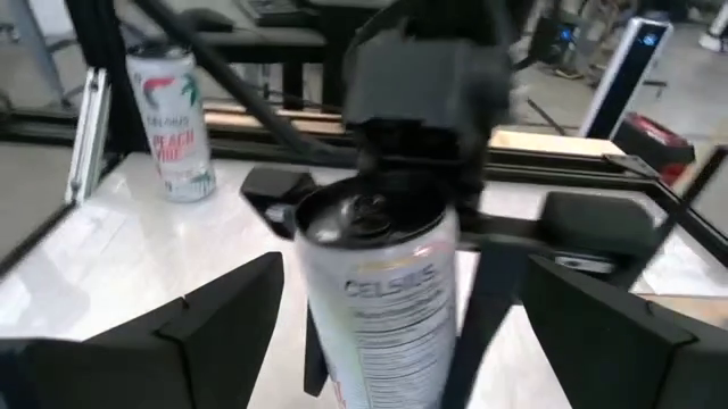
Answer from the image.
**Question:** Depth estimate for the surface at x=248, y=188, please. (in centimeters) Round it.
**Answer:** Roughly 20 cm from the viewpoint.

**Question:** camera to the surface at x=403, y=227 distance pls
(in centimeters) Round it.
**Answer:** The depth is 12 cm.

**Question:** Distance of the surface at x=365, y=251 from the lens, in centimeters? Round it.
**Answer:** The depth is 11 cm.

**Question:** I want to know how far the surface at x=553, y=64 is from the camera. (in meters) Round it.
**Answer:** About 4.27 m.

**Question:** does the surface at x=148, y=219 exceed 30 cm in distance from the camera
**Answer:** Yes.

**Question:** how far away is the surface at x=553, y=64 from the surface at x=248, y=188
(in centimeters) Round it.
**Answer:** It comes to 493 cm.

